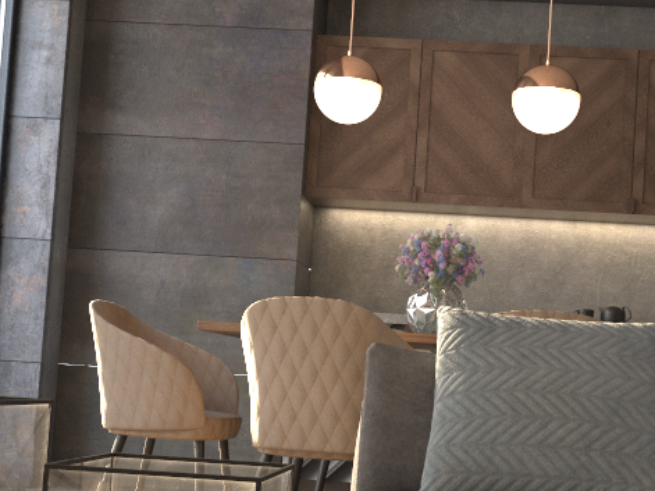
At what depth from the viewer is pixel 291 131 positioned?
6397mm

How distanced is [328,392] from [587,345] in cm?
113

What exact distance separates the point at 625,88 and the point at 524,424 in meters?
4.33

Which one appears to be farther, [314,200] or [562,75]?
[314,200]

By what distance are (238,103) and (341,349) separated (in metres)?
3.22

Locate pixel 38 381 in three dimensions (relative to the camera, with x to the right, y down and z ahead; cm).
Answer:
(-140, 67, 607)

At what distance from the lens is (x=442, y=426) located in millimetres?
2406

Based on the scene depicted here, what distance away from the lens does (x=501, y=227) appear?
21.9 ft

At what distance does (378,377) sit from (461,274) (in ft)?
5.65

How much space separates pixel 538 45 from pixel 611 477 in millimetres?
4443

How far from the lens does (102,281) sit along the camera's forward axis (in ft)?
21.1

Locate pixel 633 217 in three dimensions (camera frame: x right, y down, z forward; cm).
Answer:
(161, -15, 638)

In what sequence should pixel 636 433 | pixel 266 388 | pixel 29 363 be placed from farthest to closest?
pixel 29 363 > pixel 266 388 > pixel 636 433

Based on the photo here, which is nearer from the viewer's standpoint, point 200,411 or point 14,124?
point 200,411

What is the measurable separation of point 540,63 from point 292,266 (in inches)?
65.9

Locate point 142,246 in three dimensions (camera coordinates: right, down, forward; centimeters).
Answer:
(-95, 1, 643)

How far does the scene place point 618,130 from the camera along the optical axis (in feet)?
20.8

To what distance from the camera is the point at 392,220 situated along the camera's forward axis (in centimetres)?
677

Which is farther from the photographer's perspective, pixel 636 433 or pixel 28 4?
pixel 28 4

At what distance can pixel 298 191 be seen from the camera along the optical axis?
6.36m

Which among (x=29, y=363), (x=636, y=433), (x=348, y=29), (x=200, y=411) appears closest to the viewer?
(x=636, y=433)

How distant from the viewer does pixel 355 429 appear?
3.46m

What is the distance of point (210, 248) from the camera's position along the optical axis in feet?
20.9
